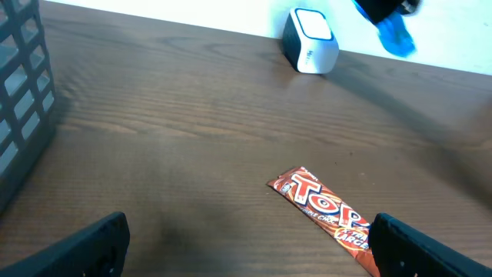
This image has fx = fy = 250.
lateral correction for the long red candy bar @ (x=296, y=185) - right
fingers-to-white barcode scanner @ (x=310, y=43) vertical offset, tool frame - 2.8 centimeters up
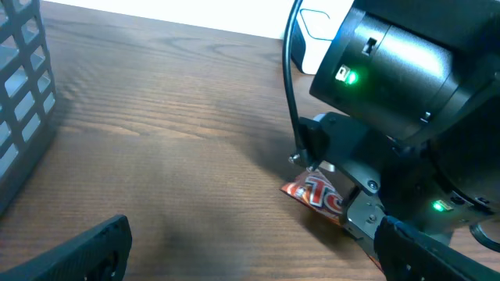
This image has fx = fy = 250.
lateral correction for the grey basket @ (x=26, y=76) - left
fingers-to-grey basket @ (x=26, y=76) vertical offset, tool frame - 3.2 centimeters up
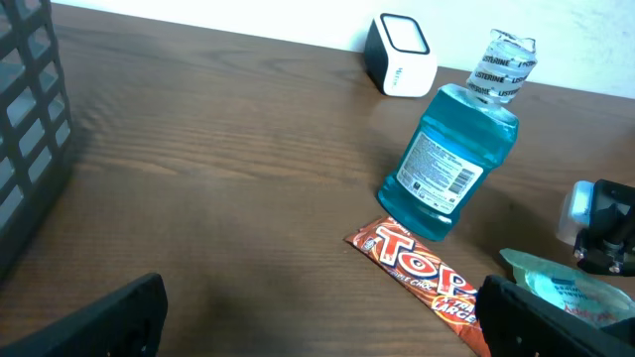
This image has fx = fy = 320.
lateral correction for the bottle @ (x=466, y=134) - right
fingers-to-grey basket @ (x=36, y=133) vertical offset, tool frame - 0.9 centimeters up
